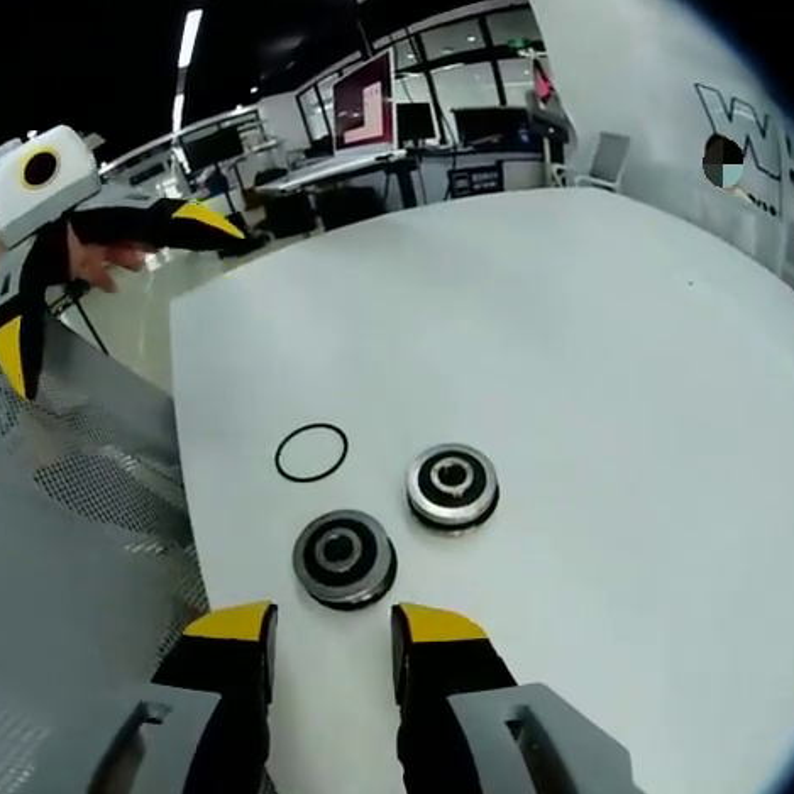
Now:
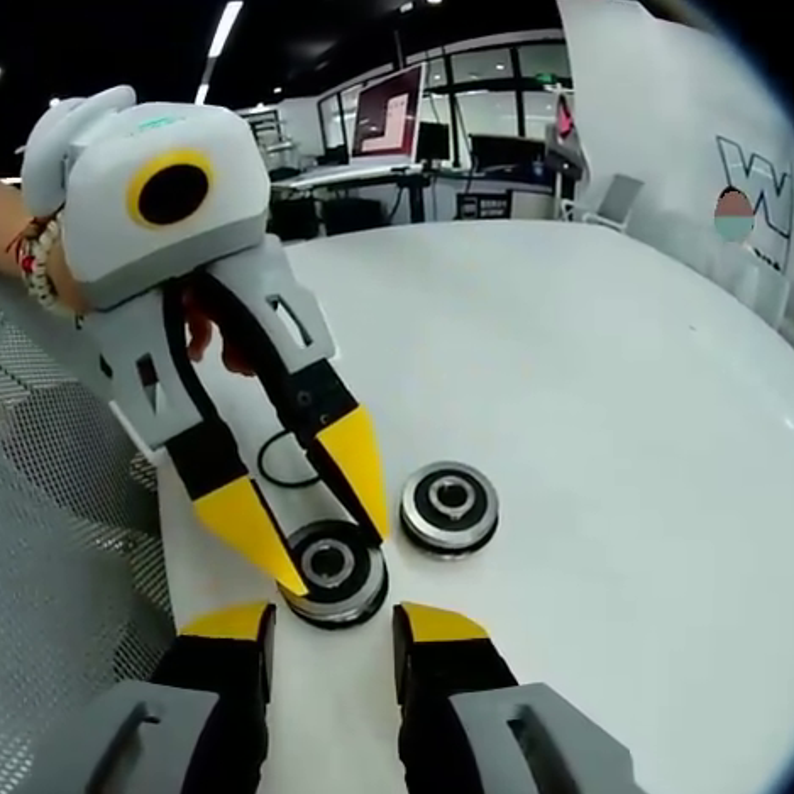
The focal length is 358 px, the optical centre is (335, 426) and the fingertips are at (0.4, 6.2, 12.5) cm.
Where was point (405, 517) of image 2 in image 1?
[411, 498]
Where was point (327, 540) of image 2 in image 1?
[338, 529]
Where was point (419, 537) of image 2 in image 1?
[424, 516]
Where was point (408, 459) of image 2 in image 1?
[411, 445]
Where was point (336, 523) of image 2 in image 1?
[344, 513]
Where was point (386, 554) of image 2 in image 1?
[394, 536]
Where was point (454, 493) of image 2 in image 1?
[454, 473]
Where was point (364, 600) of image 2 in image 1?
[374, 581]
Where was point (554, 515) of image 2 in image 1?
[553, 486]
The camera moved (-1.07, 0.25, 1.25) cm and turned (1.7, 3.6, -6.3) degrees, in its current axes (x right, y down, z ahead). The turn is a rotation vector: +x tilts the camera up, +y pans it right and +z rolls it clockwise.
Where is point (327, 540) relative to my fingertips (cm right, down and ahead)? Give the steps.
Match in image 1: (338, 529)
Lens distortion: small
With the camera's turn undone = (338, 529) rotated by (-1.7, -3.6, 6.3) degrees = (303, 539)
Shift in x = 303 - 327 = -24 px
Pixels from centre = 303 - 335 = -32 px
Depth = (focal length * move right - pixels from centre * move ahead) / shift = (358 * (-1.07) - (-32) * 1.25) / (-24) = (-383.06 - (-40)) / (-24) = -343.06 / (-24) = 14.3 cm
Right of the camera = (x - centre x) * depth / focal length = (327 - 335) * 14.3 / 358 = -0.3 cm
Down from the camera = (y - centre y) * depth / focal length = (540 - 426) * 14.3 / 358 = 4.6 cm
Offset = (right, down, depth) - fingertips = (-0.3, 4.6, 14.3) - (0.4, 6.2, 12.5) = (-0.7, -1.6, 1.8) cm
If I closed now, would that point be between the fingertips? no
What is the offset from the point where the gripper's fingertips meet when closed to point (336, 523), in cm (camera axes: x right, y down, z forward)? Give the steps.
Match in image 1: (344, 513)
Lens distortion: small
With the camera's turn undone = (344, 513) rotated by (-1.7, -3.6, 6.3) degrees = (311, 524)
Shift in x = 311 - 336 = -25 px
Pixels from centre = 311 - 335 = -24 px
Depth = (focal length * move right - pixels from centre * move ahead) / shift = (358 * (-1.07) - (-24) * 1.25) / (-25) = (-383.06 - (-30)) / (-25) = -353.06 / (-25) = 14.1 cm
Right of the camera = (x - centre x) * depth / focal length = (336 - 335) * 14.1 / 358 = 0.0 cm
Down from the camera = (y - centre y) * depth / focal length = (523 - 426) * 14.1 / 358 = 3.8 cm
Offset = (right, down, depth) - fingertips = (0.0, 3.8, 14.1) - (0.4, 6.2, 12.5) = (-0.4, -2.4, 1.6) cm
If I closed now, would that point be between the fingertips? no
